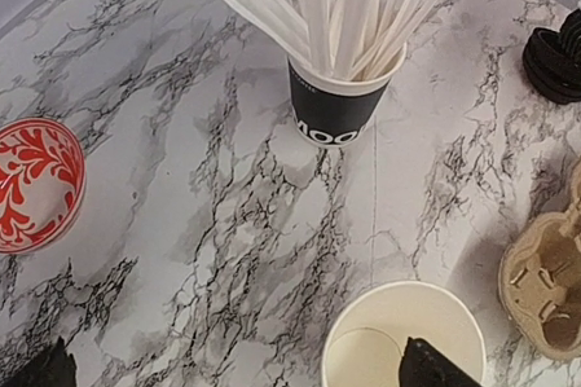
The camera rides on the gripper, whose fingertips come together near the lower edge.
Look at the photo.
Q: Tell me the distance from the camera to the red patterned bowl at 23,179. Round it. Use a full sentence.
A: Measured from the camera, the red patterned bowl is 0.35 m away.
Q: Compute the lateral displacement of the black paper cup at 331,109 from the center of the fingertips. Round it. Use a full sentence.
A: The horizontal offset in the image from the tool tip to the black paper cup at 331,109 is 0.07 m to the right.
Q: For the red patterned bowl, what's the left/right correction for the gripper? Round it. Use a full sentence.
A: Compared with the fingertips, the red patterned bowl sits off to the side by 0.18 m to the left.
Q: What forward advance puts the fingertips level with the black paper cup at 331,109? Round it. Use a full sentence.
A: Only counting the approach direction, the black paper cup at 331,109 is forward of the fingertip plane by 0.23 m.
